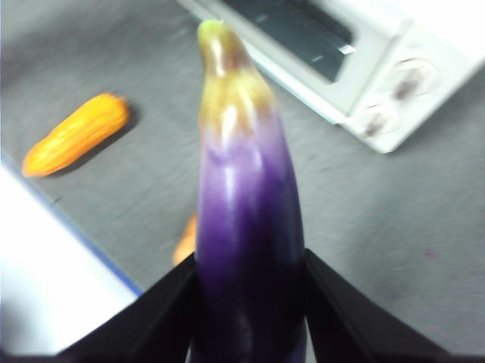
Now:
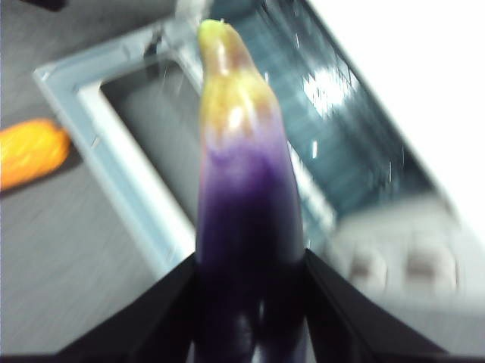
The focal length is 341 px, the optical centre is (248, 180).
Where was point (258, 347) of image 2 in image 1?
moved
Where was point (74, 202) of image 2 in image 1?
[141, 149]
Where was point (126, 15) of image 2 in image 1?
[141, 13]
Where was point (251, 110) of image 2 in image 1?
moved
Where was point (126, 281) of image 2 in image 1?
[192, 194]
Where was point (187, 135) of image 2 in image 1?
hidden
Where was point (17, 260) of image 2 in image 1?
[113, 195]
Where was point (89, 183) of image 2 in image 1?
[147, 134]
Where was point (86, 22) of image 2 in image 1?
[115, 27]
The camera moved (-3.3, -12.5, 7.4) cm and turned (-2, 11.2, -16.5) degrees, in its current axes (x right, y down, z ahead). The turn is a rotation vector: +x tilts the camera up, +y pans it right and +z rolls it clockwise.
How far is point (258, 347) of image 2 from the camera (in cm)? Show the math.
Same point in image 1: it moved, so can't triangulate
Depth ~ 8.7 cm
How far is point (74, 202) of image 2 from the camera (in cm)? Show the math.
Same point in image 1: (141, 149)
Lens distortion: small
Corrected for the turn = (141, 149) rotated by (2, -11.2, 16.5) degrees = (79, 92)
Disparity in y = 92 - 202 = -110 px
Pixels from centre = 92 - 180 = -88 px
Depth = (focal length * move down - pixels from centre * move ahead) / disparity = (341 * (-12.5) - (-88) * 7.4) / (-110) = (-4262.5 - (-651.2)) / (-110) = -3611.3 / (-110) = 32.8 cm
